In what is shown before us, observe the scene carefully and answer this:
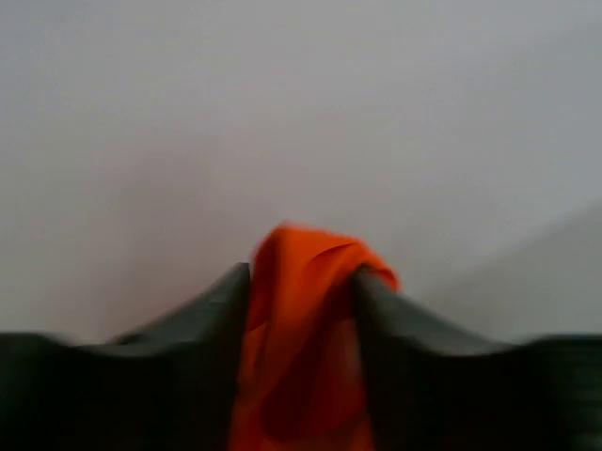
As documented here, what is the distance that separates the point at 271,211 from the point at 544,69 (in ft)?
0.811

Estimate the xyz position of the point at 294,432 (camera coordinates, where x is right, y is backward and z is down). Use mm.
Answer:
(-4, -142, 80)

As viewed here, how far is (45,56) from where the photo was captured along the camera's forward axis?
0.730 feet

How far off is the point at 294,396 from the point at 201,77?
20.7cm

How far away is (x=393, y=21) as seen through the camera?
0.246 meters

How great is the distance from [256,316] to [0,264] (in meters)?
0.288

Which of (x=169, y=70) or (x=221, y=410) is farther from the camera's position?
(x=169, y=70)

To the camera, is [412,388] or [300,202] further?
[300,202]

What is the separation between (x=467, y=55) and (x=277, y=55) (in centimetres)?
14.1

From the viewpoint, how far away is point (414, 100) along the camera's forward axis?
28.4 centimetres

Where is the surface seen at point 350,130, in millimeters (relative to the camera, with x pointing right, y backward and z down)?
(36, -289, -78)

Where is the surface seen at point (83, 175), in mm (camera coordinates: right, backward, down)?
(-164, -270, -39)

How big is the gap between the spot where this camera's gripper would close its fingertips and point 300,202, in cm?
17.7

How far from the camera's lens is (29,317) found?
0.346 m

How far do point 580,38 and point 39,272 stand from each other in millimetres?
478

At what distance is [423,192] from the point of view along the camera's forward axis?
0.341 metres

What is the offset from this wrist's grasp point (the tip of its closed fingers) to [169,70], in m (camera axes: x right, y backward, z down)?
(-0.086, -0.090, -0.121)

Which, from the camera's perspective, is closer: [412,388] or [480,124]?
[412,388]

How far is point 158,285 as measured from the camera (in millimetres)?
351

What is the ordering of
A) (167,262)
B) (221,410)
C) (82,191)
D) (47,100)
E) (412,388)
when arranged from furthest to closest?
(167,262), (82,191), (47,100), (221,410), (412,388)

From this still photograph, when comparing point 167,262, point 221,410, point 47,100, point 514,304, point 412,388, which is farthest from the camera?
point 514,304

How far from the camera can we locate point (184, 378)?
0.217 ft

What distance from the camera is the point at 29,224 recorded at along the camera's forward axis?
0.939ft

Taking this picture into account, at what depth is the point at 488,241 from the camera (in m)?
0.401

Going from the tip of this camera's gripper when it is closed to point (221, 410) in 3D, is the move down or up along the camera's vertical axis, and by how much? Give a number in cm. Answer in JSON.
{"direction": "down", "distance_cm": 3.0}

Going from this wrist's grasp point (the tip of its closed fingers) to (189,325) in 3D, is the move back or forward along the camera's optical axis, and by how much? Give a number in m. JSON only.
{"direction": "back", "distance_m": 0.065}

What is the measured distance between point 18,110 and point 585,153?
0.468 m
